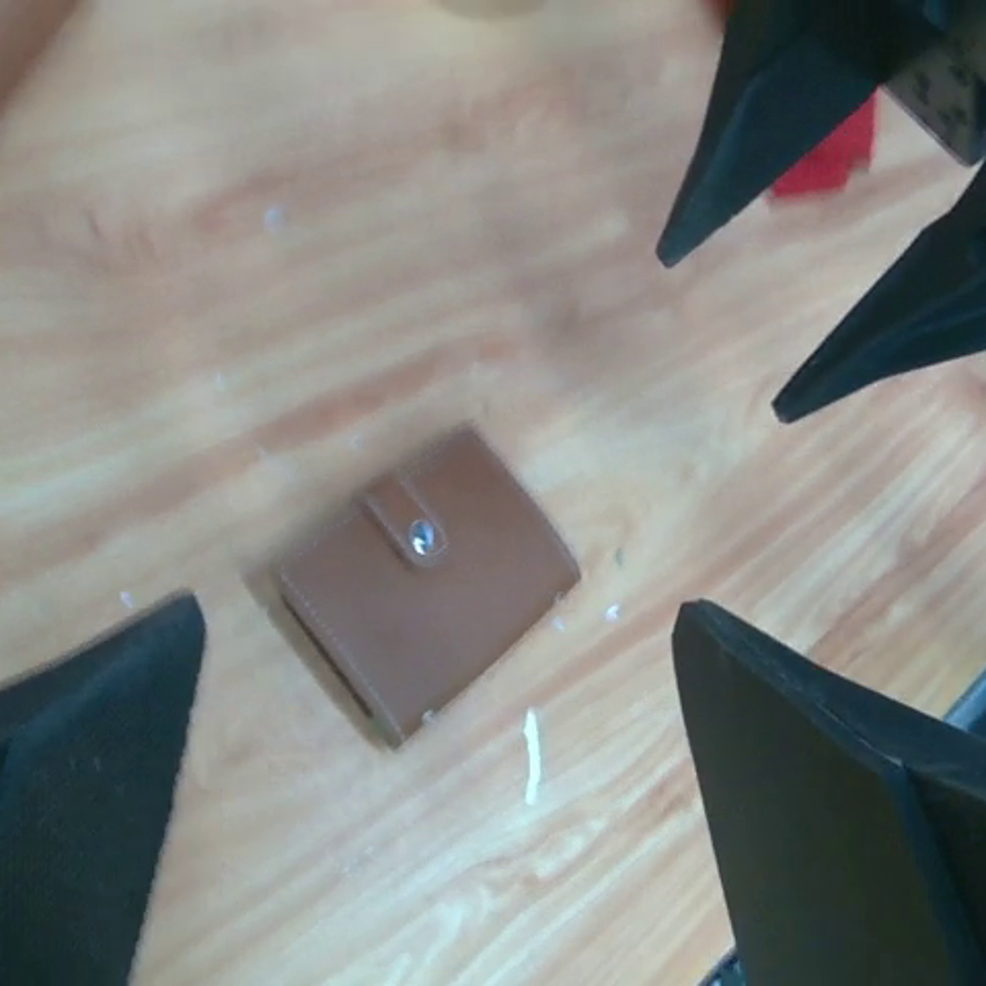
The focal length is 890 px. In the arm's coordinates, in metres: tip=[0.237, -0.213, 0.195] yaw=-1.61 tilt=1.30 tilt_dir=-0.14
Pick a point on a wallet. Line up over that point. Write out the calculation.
Wallet: at (418, 586)
Going straight down, the gripper lands at: (259, 747)
Offset right in the picture ≈ 0.047 m
Offset up in the picture ≈ 0.057 m
Picture right, in the arm's axes = (cos(yaw), sin(yaw)) = (cos(-1.61), sin(-1.61)) = (-0.039, -0.999)
Picture up, in the arm's axes = (-sin(yaw), cos(yaw)) = (0.999, -0.039)
Move = offset right × picture right + offset up × picture up = 0.047 × (-0.039, -0.999) + 0.057 × (0.999, -0.039) = (0.055, -0.049) m
New position = tip + move = (0.237, -0.213) + (0.055, -0.049) = (0.292, -0.262) m
Length of the move = √(0.055² + (-0.049)²) = 0.074 m
Already lined up (within 0.02 m)? 0.074 ≥ 0.02, so no
